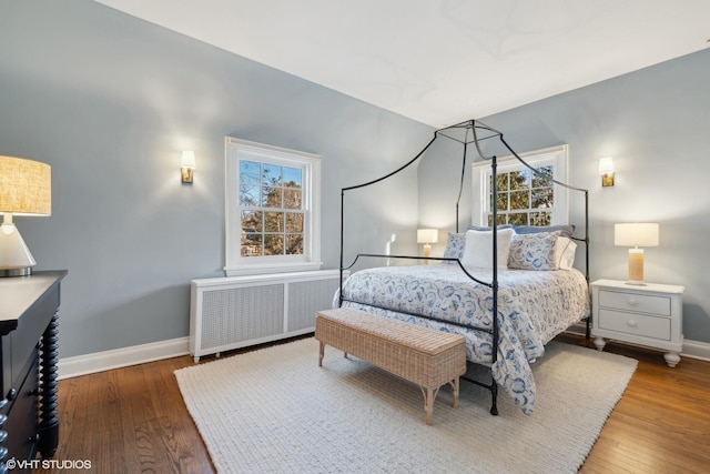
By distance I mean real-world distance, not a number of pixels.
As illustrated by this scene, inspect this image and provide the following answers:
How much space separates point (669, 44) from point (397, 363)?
3376mm

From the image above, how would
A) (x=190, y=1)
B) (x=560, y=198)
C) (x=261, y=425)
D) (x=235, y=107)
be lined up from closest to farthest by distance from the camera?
(x=261, y=425), (x=190, y=1), (x=235, y=107), (x=560, y=198)

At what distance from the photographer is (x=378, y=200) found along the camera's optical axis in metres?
4.54

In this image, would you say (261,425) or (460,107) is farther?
(460,107)

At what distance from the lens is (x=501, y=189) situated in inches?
167

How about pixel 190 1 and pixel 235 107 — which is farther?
pixel 235 107

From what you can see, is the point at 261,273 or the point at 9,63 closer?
the point at 9,63

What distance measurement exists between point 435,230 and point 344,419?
3.17 meters

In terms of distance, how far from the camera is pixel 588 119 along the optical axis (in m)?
3.40

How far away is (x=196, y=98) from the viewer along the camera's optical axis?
2803 millimetres

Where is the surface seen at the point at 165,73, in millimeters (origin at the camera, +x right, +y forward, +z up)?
(-1494, 2592, 1288)

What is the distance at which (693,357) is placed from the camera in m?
2.81

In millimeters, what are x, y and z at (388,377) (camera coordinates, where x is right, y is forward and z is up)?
(248, 2404, -1032)

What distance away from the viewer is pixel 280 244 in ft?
12.0

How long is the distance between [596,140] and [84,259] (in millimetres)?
4720

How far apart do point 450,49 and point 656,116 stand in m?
2.06

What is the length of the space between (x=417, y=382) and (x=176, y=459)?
1260 mm

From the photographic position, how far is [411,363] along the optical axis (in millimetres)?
1884

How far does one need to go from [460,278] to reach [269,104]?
2.38 metres

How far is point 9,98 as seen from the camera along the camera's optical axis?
216cm

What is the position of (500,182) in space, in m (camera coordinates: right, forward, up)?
(1.88, 4.23, 0.70)

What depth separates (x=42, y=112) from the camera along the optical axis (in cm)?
227

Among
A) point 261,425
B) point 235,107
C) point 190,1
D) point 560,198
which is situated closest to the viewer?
point 261,425
